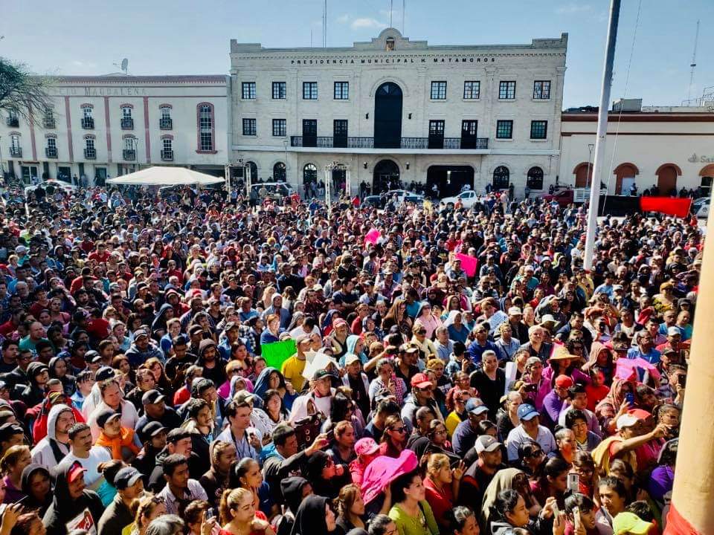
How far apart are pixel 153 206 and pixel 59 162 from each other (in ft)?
86.2

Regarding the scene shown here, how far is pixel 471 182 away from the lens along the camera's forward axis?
3806 centimetres

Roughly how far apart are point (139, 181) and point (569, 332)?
1430 cm

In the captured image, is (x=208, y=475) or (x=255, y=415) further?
(x=255, y=415)

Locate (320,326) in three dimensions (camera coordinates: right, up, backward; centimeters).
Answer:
(-53, -86, -834)

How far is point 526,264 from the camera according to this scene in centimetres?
1066

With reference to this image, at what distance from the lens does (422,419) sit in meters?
4.98

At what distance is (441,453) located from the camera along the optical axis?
4.36 meters

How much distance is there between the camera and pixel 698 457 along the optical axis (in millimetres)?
2488

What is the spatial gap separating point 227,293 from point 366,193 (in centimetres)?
2893

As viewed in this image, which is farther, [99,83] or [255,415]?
[99,83]

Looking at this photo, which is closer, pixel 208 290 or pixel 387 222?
pixel 208 290

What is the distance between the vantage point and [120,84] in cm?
4119

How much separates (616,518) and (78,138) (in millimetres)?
46303

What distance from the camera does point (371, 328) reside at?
780cm

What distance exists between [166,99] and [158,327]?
120ft

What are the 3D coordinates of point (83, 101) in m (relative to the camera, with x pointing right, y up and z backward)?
(-20.13, 12.24, -42.12)

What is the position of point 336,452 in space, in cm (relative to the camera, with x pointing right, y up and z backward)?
(-17, -150, -466)

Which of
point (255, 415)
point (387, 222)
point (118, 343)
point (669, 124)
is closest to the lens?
point (255, 415)

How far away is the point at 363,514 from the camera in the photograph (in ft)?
12.7

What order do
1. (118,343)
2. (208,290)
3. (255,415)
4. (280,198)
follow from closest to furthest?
(255,415) < (118,343) < (208,290) < (280,198)

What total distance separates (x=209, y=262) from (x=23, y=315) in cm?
442

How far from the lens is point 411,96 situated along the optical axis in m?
37.6
